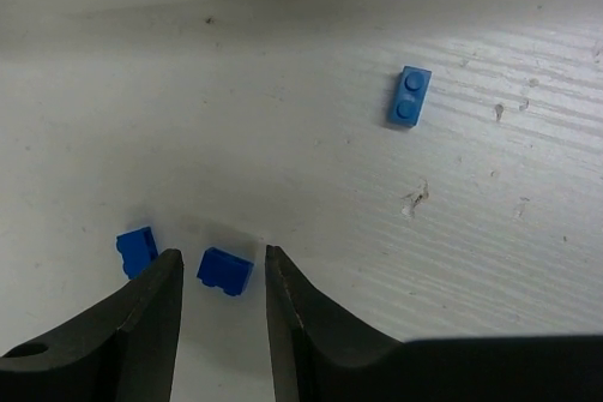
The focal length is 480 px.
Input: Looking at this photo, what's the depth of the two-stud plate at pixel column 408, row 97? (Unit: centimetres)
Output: I'd say 13.5 cm.
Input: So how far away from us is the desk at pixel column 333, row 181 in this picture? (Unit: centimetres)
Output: It's 15.0 cm away.
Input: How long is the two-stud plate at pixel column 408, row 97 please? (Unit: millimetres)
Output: I make the two-stud plate at pixel column 408, row 97 about 17 mm.
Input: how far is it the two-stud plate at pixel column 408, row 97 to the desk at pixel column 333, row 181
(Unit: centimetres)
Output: Estimated: 3.3 cm.
